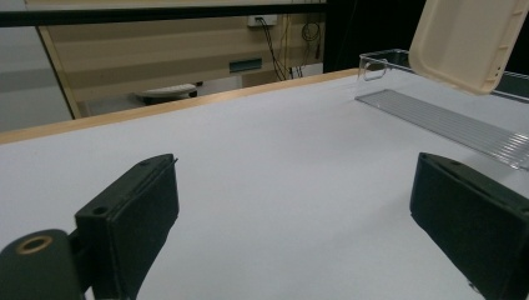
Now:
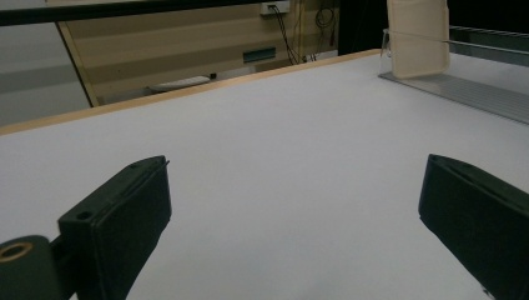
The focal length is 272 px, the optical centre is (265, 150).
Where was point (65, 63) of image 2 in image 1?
[44, 66]
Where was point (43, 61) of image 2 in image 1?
[19, 64]
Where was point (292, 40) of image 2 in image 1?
[278, 52]
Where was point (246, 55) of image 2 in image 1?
[232, 65]
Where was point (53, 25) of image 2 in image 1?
[33, 29]
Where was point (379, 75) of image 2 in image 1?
[356, 98]
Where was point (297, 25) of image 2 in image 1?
[283, 38]
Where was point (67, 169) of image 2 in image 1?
[32, 191]
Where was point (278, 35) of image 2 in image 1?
[265, 47]
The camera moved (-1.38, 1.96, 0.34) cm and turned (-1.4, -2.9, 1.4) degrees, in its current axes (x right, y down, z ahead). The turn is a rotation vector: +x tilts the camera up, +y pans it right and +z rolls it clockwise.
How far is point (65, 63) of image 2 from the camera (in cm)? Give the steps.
Match in image 1: (44, 66)
Lens distortion: small
Without the rotation = (44, 66) rotated by (1.4, 2.9, -1.4) degrees = (62, 67)
Disparity in y = 67 − 63 = 4 px, too small to triangulate
Estimated depth ≈ 113.9 cm
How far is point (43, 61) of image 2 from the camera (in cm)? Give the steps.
Match in image 1: (19, 64)
Lens distortion: small
Without the rotation = (19, 64) rotated by (1.4, 2.9, -1.4) degrees = (39, 66)
Disparity in y = 66 − 61 = 5 px, too small to triangulate
Estimated depth ≈ 110.2 cm
